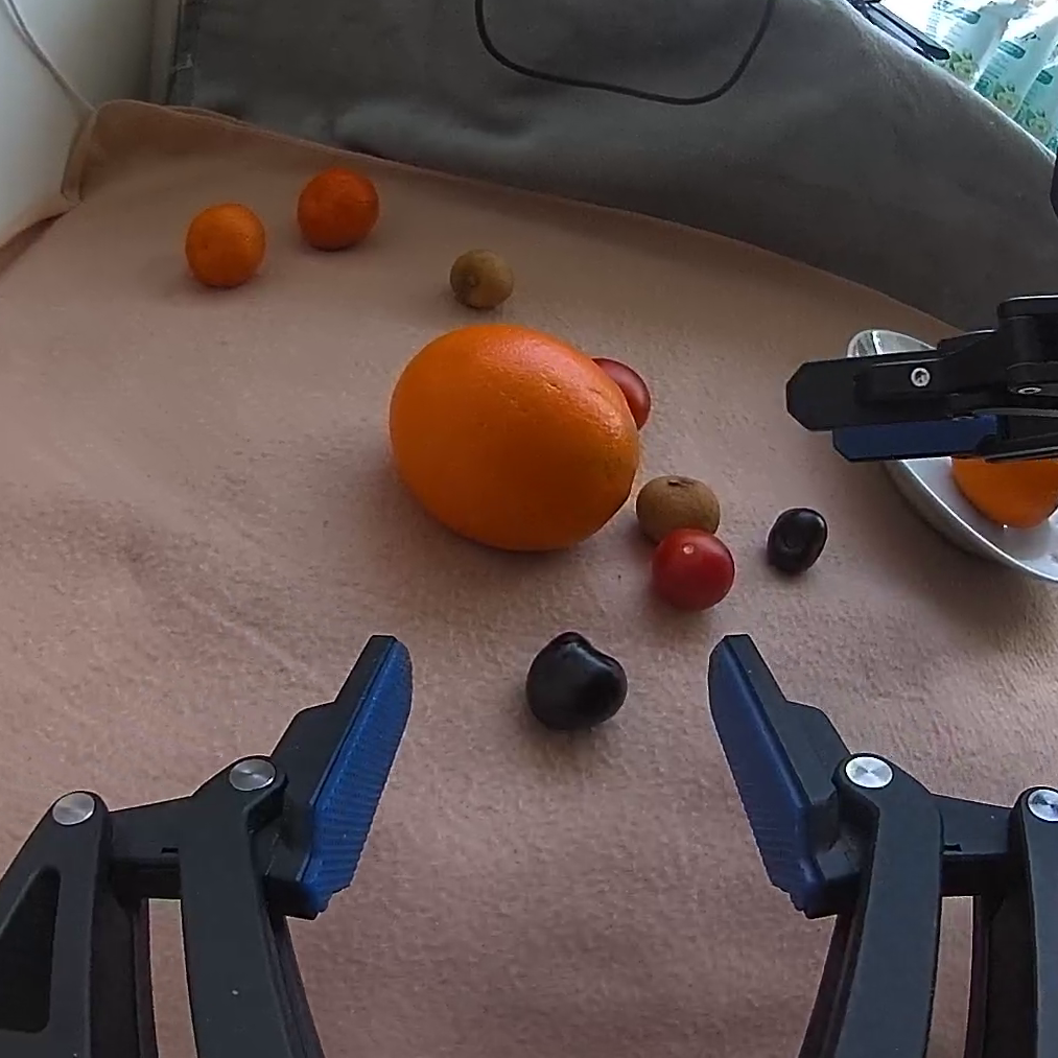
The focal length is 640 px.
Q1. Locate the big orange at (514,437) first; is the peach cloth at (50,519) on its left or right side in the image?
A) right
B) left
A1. B

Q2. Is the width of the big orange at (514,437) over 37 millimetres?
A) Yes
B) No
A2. A

